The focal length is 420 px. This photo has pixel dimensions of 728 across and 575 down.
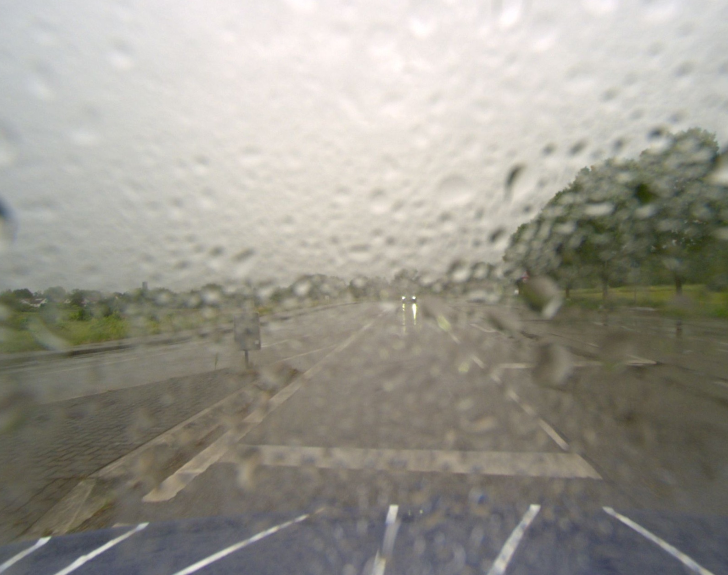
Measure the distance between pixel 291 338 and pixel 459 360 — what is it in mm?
8763

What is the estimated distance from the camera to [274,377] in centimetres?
790

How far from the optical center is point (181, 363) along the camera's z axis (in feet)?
38.0

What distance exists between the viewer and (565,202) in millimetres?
36148

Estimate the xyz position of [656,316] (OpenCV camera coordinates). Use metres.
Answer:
(15.18, 1.52, 20.41)

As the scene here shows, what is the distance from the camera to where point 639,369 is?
25.1 feet

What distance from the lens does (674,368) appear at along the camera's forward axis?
7.55 m

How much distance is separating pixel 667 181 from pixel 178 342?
89.8 feet

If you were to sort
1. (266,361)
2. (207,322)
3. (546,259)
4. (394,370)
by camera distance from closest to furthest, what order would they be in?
(394,370) → (266,361) → (207,322) → (546,259)

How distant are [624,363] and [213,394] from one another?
786cm

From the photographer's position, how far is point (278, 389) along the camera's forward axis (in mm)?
7377

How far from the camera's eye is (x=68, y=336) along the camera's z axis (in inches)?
709

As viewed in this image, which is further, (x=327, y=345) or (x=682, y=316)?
(x=682, y=316)

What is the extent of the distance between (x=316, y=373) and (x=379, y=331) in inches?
331

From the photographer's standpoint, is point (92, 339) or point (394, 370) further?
point (92, 339)

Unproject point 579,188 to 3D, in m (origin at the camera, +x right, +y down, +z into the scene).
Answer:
(18.67, -8.46, 34.67)

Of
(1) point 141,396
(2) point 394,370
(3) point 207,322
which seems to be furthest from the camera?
(3) point 207,322

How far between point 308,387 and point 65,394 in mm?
4752

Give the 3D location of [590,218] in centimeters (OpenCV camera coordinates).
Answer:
(1845, -553, 3262)

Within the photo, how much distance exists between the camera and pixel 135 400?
22.2ft

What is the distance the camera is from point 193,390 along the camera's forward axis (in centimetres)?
717

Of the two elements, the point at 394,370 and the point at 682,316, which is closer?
the point at 394,370

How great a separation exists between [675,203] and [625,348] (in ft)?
58.2
